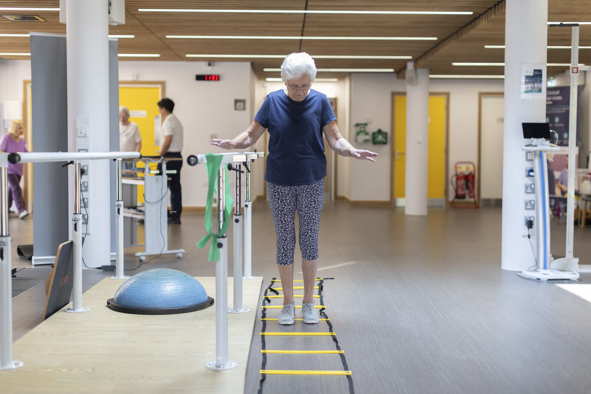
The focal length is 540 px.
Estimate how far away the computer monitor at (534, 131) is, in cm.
452.0
